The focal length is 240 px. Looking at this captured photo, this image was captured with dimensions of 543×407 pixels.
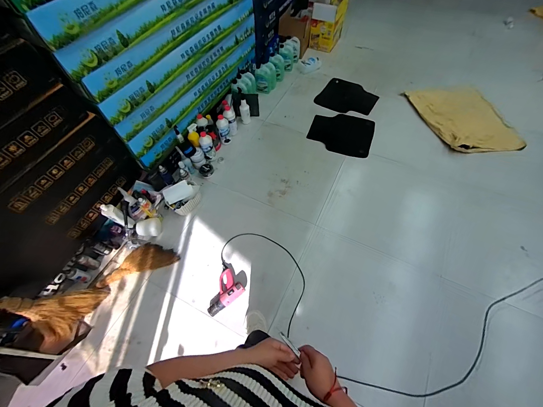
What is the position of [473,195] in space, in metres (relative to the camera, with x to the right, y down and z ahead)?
(1.478, -0.057, 1.721)

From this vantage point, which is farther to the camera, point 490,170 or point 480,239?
point 490,170

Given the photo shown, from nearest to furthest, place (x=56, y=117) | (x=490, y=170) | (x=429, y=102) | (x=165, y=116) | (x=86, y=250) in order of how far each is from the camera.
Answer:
(x=56, y=117) → (x=86, y=250) → (x=165, y=116) → (x=490, y=170) → (x=429, y=102)

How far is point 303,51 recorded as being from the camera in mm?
2500

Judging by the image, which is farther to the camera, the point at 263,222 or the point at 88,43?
the point at 263,222

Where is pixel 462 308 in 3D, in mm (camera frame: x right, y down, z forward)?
(1002, 553, 1238)

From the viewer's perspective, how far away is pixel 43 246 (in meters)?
1.22

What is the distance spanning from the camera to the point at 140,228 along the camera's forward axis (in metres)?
1.48

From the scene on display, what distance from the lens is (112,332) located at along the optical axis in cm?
128.2

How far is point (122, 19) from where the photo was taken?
1.16 meters

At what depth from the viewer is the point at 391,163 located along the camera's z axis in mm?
1868

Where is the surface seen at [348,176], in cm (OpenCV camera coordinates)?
(58.1, -20.4, 177.0)

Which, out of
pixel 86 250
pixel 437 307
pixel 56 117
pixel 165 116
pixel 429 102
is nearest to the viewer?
pixel 56 117

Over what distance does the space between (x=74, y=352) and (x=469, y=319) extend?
2056mm

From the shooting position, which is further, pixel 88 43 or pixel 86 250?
pixel 86 250

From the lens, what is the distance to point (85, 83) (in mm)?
1126

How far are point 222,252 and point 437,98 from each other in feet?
6.97

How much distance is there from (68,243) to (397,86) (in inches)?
113.80

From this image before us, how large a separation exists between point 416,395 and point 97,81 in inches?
84.69

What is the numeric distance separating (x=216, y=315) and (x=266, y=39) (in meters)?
2.45

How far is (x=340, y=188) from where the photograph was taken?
173.1cm

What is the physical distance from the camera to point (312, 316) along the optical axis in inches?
50.93

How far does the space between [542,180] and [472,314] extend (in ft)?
3.92
